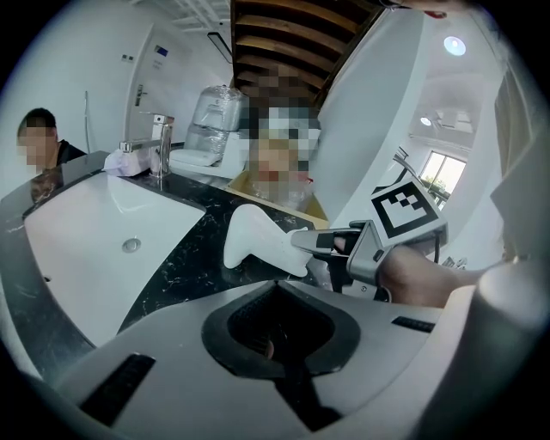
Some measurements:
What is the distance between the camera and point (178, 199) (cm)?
Approx. 27.1 cm
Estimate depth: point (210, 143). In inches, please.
Approx. 45.6 in
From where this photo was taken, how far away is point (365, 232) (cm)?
Approx. 11.5 cm
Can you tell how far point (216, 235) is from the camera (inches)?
Approx. 8.9 in
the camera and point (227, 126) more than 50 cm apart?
Yes
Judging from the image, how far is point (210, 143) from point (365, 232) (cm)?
Approx. 151.0 cm
